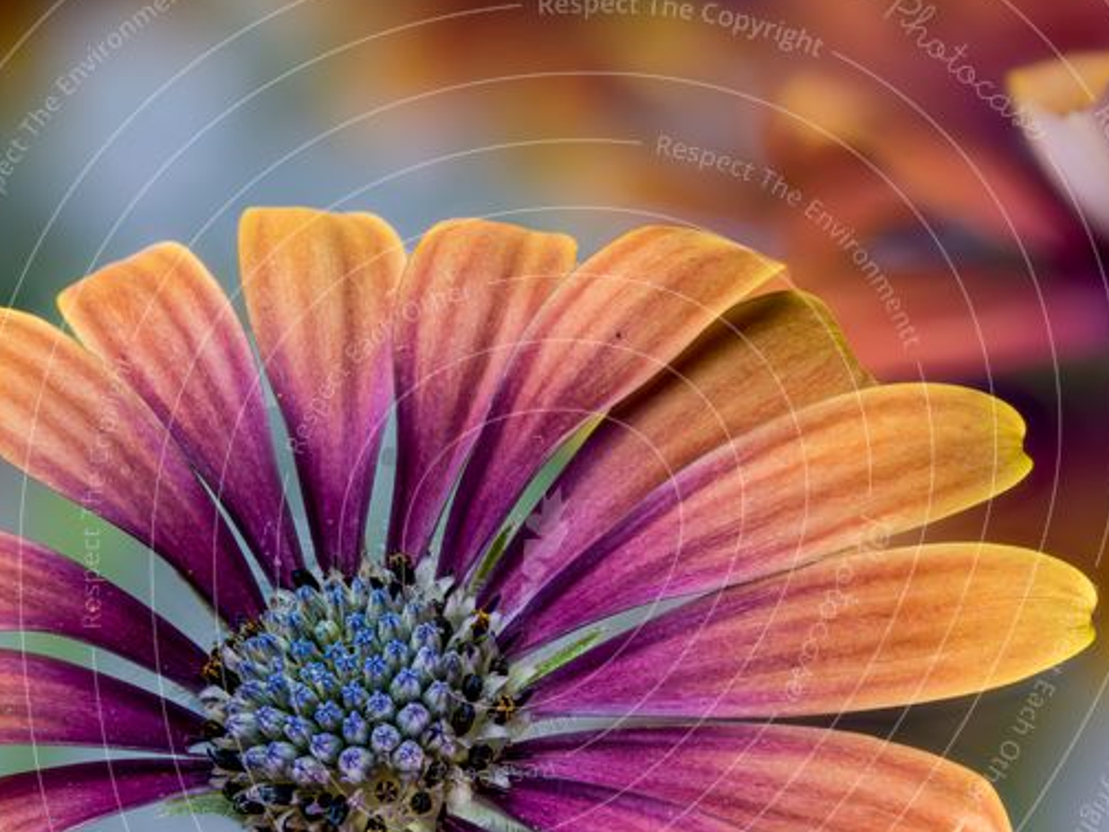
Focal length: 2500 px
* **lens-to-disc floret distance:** 4.3 in
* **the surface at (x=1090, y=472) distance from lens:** 4.5 in
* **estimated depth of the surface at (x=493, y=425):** 4.4 in
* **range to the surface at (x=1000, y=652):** 4.1 in
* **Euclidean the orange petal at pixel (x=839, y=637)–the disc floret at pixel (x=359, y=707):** 0.8 in
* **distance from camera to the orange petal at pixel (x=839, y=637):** 4.1 in
